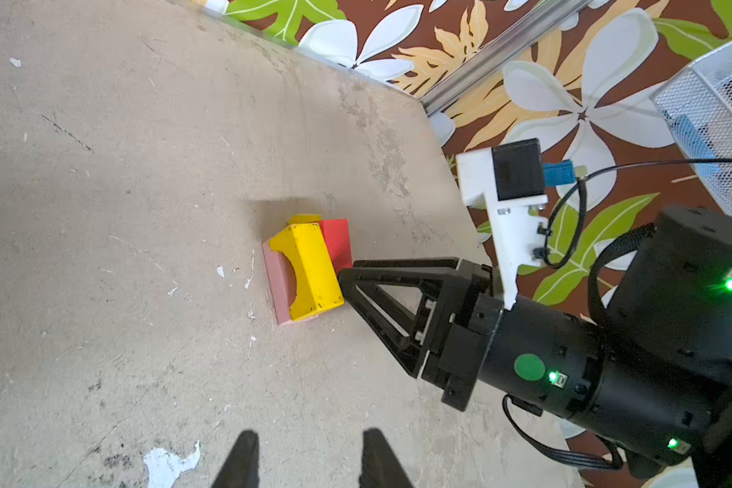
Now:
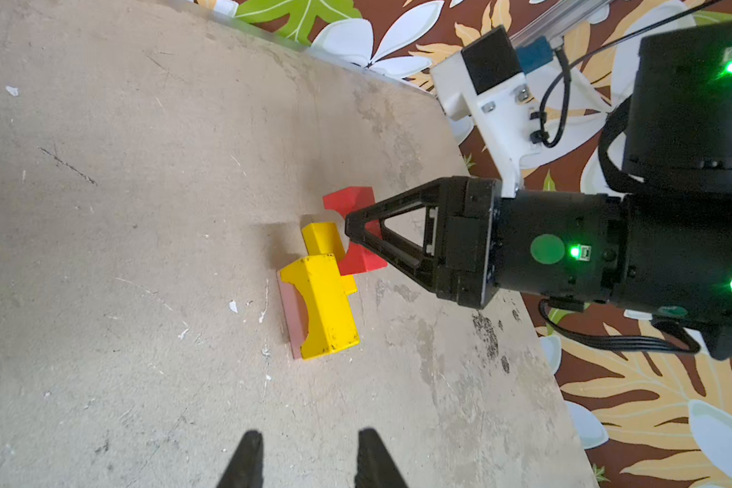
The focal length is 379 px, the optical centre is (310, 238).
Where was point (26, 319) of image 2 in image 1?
[26, 265]
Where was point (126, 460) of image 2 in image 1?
[117, 399]
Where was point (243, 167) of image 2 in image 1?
[231, 148]
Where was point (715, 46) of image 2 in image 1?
moved
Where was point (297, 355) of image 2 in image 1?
[283, 318]
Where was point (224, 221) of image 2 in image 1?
[212, 194]
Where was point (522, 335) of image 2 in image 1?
hidden
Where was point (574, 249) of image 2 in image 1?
moved
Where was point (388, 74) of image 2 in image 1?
[373, 76]
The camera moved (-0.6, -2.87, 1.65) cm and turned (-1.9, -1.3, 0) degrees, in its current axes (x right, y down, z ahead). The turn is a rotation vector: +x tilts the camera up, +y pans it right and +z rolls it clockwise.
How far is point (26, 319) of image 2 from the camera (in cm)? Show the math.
In image 1: (26, 265)
Lens distortion: small
Corrected for the turn = (26, 265) rotated by (1.9, 1.3, 0) degrees = (40, 252)
Parallax in y = 252 - 319 = -67 px
Pixels from centre = 252 - 238 = 14 px
Depth = (focal length · move down - pixels from centre · move ahead) / parallax = (379 · (-2.87) - 14 · 1.65) / (-67) = (-1087.73 - 23.1) / (-67) = -1110.83 / (-67) = 16.6 cm
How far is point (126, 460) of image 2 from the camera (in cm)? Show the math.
In image 1: (117, 399)
Lens distortion: small, but non-square pixels can throw off triangulation
Depth ≈ 17.9 cm
